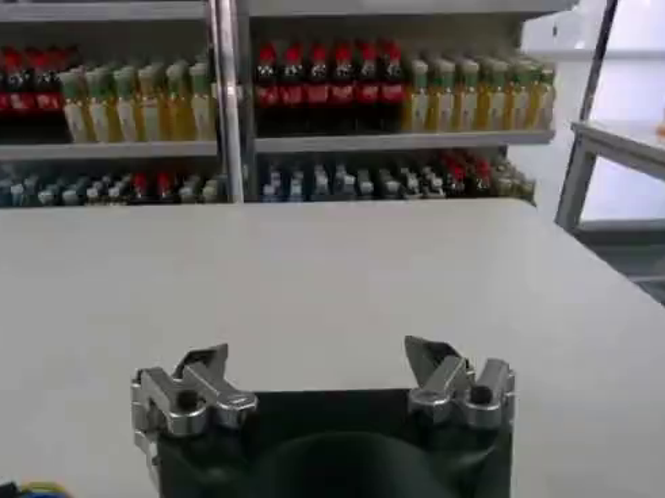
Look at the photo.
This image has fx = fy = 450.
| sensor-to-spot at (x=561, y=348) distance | 37.1 cm |
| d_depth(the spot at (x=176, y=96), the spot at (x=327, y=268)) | 78.9 cm |
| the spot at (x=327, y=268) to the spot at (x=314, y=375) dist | 16.5 cm |
